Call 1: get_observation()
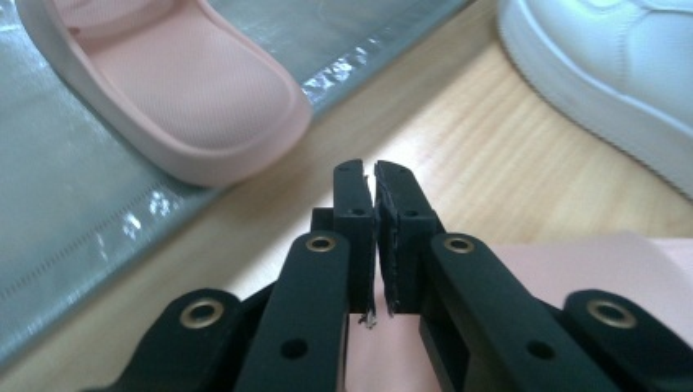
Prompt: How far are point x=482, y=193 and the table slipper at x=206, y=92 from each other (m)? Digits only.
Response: 0.165

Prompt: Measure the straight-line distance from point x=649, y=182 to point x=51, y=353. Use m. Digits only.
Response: 0.337

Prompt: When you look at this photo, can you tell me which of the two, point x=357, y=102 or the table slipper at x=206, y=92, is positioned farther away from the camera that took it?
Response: point x=357, y=102

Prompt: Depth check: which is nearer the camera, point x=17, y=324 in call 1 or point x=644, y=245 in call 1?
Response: point x=17, y=324 in call 1

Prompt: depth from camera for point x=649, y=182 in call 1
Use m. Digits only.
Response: 0.221

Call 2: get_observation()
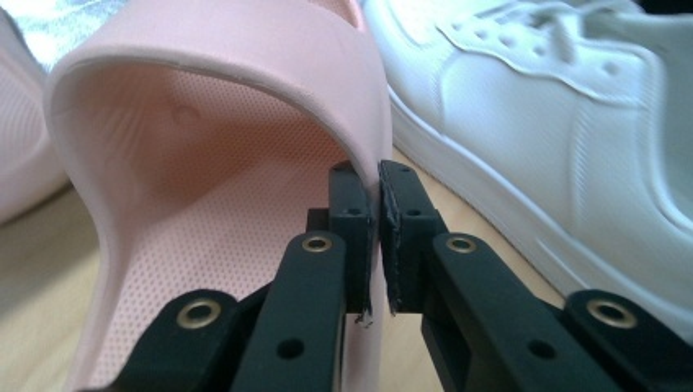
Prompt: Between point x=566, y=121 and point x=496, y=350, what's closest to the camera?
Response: point x=496, y=350

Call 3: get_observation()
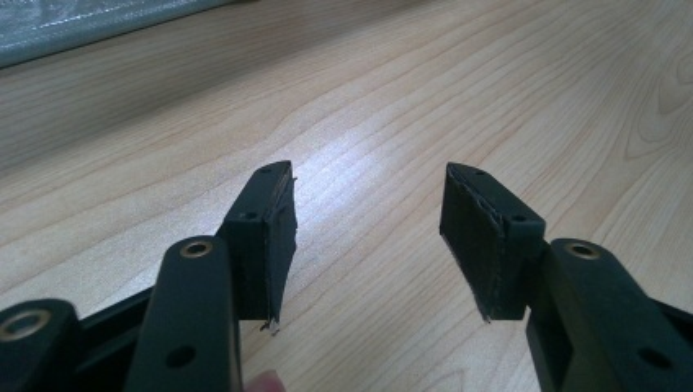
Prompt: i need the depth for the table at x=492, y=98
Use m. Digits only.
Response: 0.208

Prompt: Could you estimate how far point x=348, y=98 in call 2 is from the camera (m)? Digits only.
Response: 0.104

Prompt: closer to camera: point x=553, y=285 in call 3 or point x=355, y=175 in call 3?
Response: point x=553, y=285 in call 3

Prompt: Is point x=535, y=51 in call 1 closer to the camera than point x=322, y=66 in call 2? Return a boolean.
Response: false

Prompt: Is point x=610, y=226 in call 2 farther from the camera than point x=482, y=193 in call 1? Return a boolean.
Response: false

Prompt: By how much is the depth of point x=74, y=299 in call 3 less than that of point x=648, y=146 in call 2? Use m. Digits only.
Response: 0.025

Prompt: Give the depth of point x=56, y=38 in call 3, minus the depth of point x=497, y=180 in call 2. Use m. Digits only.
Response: -0.044

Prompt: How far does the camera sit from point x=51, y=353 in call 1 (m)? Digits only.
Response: 0.157

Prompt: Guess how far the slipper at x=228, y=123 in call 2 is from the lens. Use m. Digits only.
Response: 0.170

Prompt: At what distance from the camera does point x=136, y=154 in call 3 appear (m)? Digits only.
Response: 0.136

